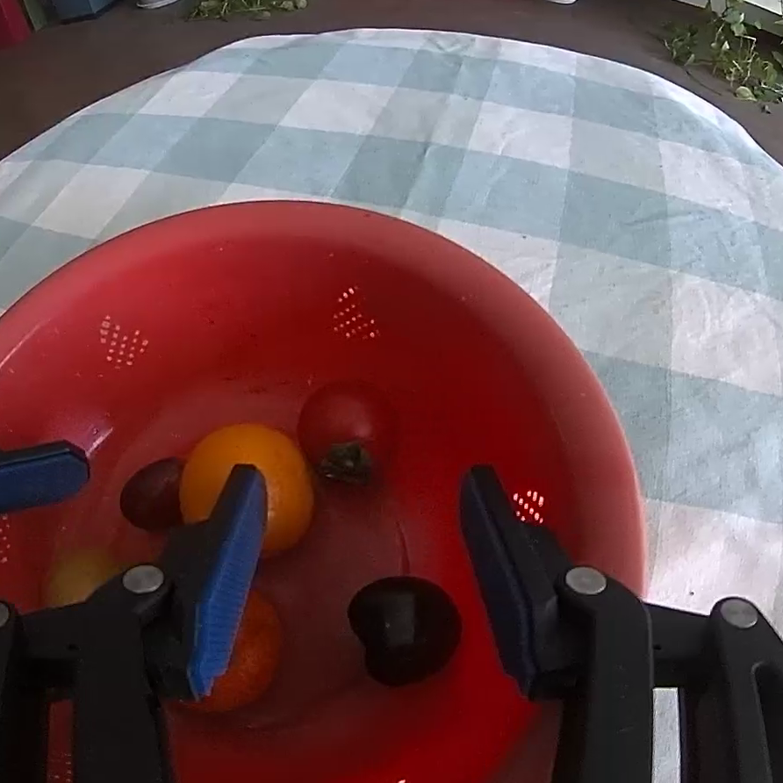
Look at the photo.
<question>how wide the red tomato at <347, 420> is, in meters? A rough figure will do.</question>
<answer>approximately 0.03 m</answer>
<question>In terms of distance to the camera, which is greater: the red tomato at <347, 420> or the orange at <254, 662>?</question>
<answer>the red tomato</answer>
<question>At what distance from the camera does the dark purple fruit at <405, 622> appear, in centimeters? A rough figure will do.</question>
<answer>approximately 12 cm</answer>
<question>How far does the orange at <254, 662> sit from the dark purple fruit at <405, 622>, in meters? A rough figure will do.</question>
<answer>approximately 0.04 m</answer>
